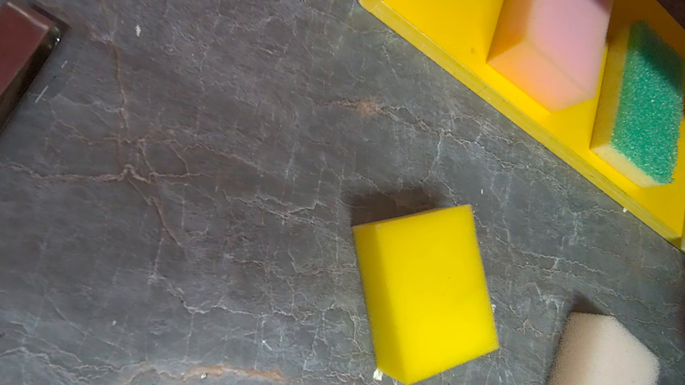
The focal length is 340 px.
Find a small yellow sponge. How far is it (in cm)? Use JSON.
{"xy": [418, 252], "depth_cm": 19.3}
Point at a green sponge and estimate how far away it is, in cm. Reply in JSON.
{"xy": [634, 140], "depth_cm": 26.6}
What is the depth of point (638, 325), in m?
0.298
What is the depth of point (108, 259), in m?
0.169
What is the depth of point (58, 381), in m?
0.158
